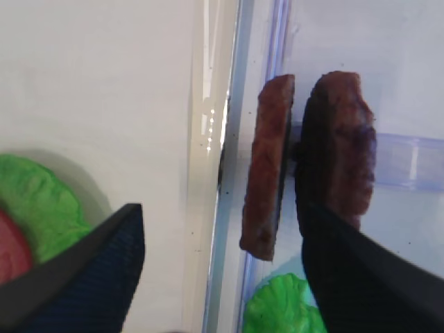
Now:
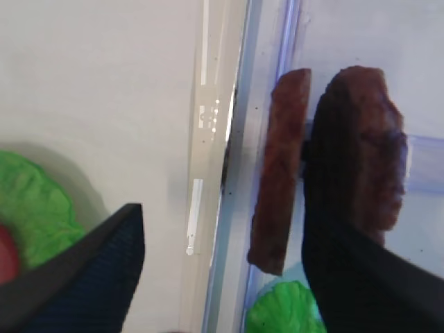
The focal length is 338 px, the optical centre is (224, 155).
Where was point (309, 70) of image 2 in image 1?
[293, 75]
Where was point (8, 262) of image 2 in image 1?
[22, 259]
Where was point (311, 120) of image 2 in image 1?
[300, 122]
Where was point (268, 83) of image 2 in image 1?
[260, 89]
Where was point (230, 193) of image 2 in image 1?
[227, 192]
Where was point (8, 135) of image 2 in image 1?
[21, 142]
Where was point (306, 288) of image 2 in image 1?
[300, 279]
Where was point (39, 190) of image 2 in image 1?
[50, 192]
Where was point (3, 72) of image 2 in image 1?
[16, 85]
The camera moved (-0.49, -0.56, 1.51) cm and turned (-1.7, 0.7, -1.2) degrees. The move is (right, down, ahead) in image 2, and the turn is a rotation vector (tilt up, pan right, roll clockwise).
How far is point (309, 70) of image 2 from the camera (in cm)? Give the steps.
Same point in image 1: (293, 75)
Lens distortion: small
With the camera's turn undone = (293, 75) rotated by (1.7, -0.7, 1.2) degrees = (291, 66)
Shift in x = 291 - 309 = -18 px
Pixels from centre = 291 - 224 = 67 px
Depth = (focal length * move right - pixels from centre * move ahead) / shift = (338 * (-0.49) - 67 * 1.51) / (-18) = (-165.62 - 101.17) / (-18) = -266.79 / (-18) = 14.8 cm
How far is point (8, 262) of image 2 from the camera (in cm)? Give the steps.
Same point in image 1: (22, 259)
Lens distortion: small
With the camera's turn undone = (22, 259) rotated by (1.7, -0.7, 1.2) degrees = (16, 245)
Shift in y = 245 - 262 = -17 px
Pixels from centre = 245 - 155 = 90 px
Depth = (focal length * move down - pixels from centre * move ahead) / shift = (338 * (-0.56) - 90 * 1.51) / (-17) = (-189.28 - 135.9) / (-17) = -325.18 / (-17) = 19.1 cm
